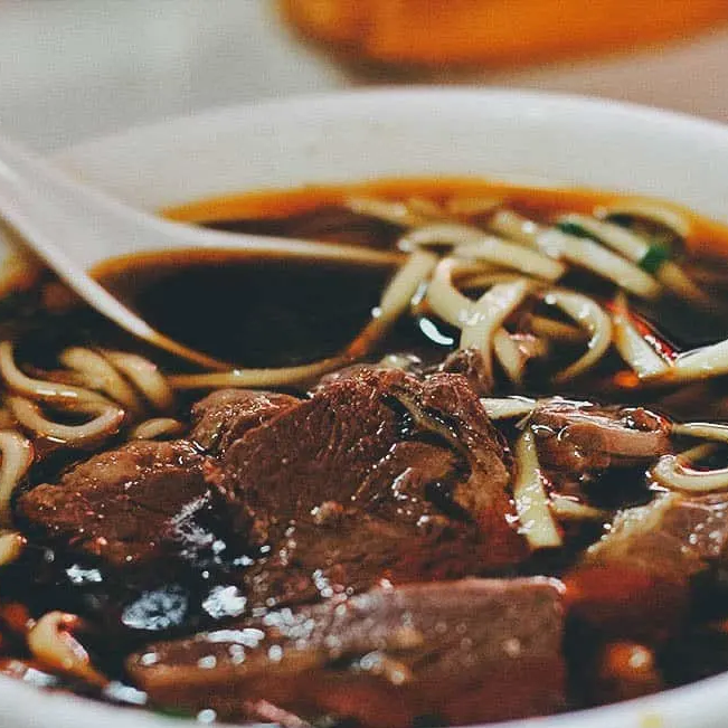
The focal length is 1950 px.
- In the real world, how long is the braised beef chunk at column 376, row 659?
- 61 millimetres.
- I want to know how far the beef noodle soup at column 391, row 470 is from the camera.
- 320 millimetres.
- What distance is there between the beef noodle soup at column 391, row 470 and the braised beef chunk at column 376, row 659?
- 49 millimetres.
